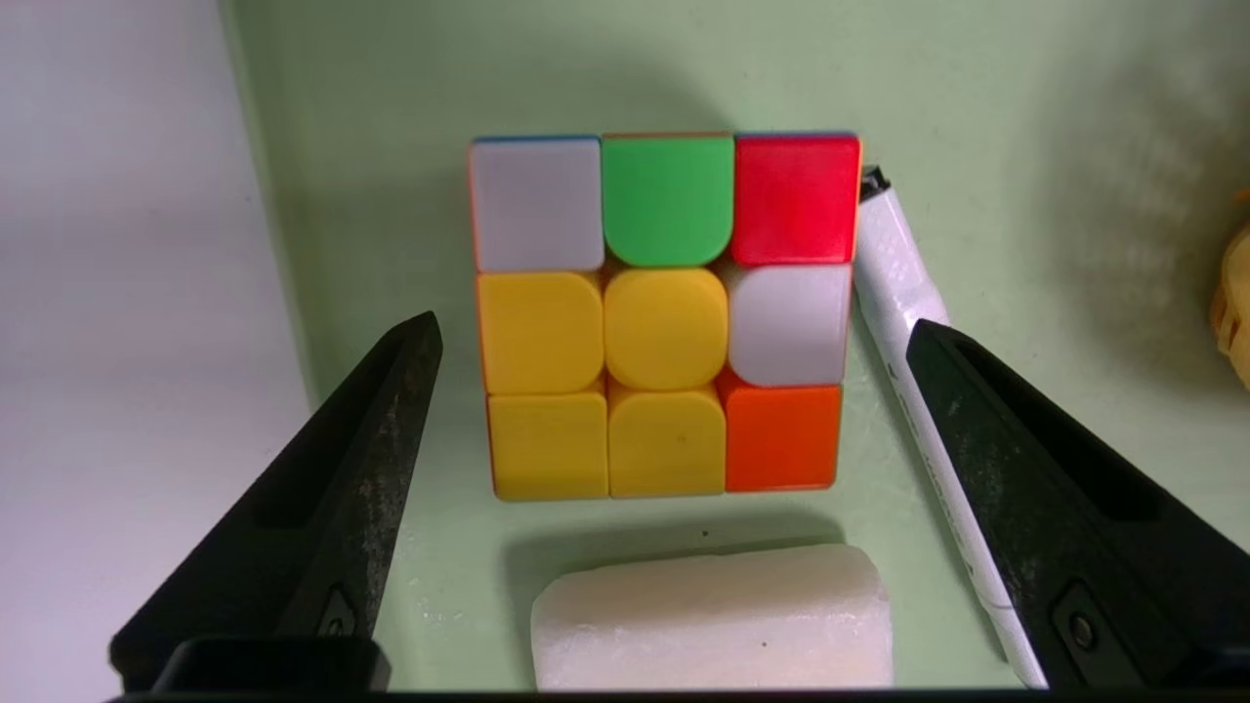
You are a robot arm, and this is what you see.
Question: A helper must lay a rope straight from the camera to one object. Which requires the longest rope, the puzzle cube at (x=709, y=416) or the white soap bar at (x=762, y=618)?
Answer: the white soap bar

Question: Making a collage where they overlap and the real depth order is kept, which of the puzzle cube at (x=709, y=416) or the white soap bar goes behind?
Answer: the white soap bar

